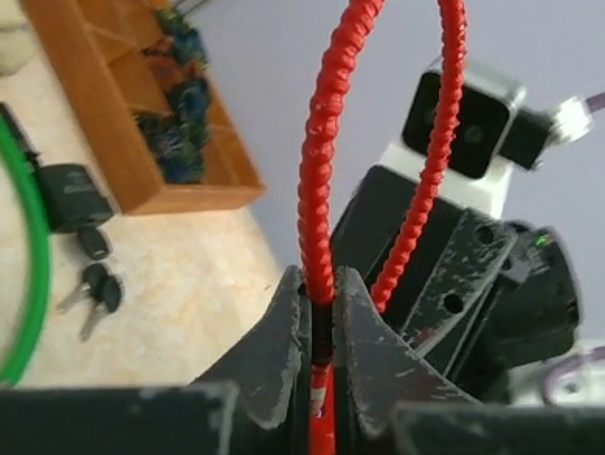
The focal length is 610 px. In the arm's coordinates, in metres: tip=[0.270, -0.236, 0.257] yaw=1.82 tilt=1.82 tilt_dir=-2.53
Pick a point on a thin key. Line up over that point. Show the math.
Thin key: pixel (95, 272)
Spot straight below the gripper: left of the picture
Error right in the picture ≈ 0.026 m
Error up in the picture ≈ 0.260 m
Picture right, in the arm's axes = (cos(yaw), sin(yaw)) = (cos(1.82), sin(1.82)) = (-0.247, 0.969)
Picture up, in the arm's axes = (-sin(yaw), cos(yaw)) = (-0.969, -0.247)
Move = error right × picture right + error up × picture up = 0.026 × (-0.247, 0.969) + 0.260 × (-0.969, -0.247) = (-0.258, -0.039) m
Goal = tip + move = (0.270, -0.236) + (-0.258, -0.039) = (0.012, -0.275) m
Distance to move = √((-0.258)² + (-0.039)²) = 0.261 m
Lined up before the move (within 0.02 m)? 0.261 ≥ 0.02, so no
